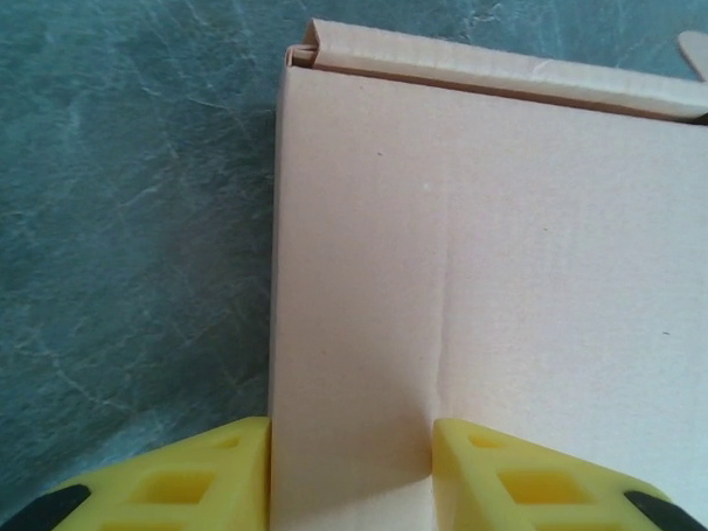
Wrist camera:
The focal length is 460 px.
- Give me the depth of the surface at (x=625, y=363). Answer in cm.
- Its depth is about 10 centimeters.
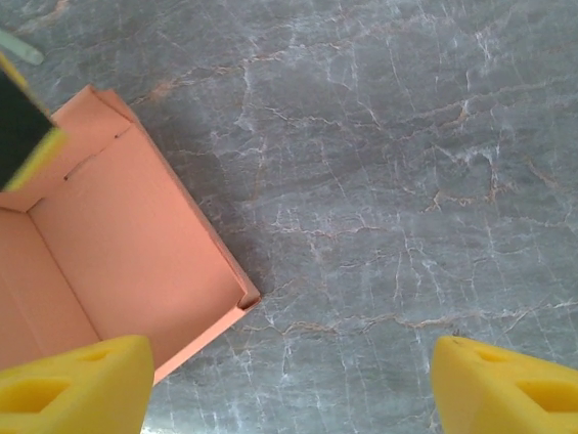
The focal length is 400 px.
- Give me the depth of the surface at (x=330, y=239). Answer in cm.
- Its depth is about 24 centimeters.
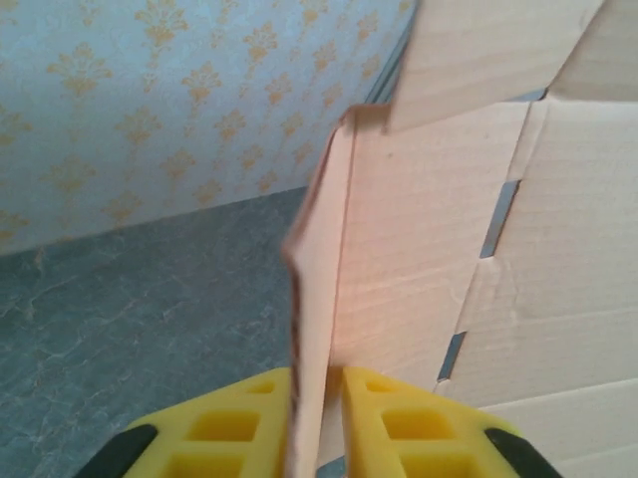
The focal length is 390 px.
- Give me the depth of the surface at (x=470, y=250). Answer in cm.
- Its depth is about 10 centimeters.
